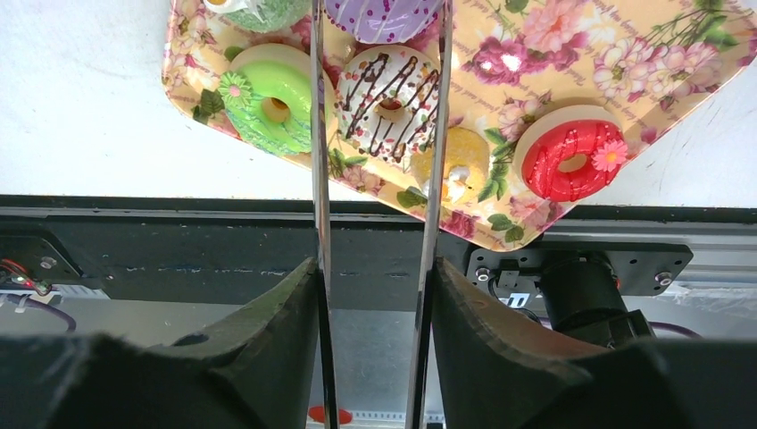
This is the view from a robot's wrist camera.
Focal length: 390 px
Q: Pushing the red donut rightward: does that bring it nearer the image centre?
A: no
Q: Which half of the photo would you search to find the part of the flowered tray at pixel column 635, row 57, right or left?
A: right
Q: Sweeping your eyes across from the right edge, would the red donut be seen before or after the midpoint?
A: before
